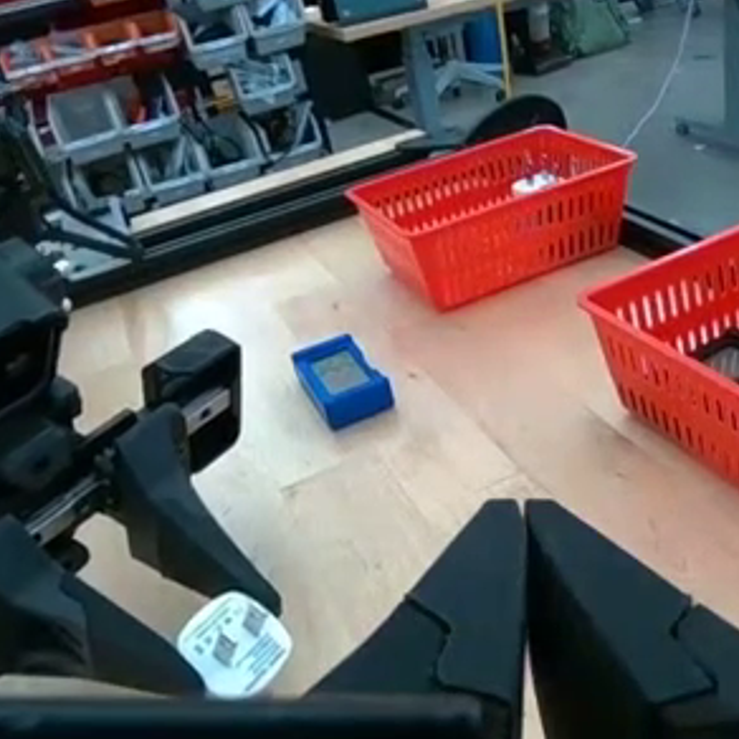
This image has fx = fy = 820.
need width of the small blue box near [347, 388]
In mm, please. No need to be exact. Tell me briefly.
About 37 mm.

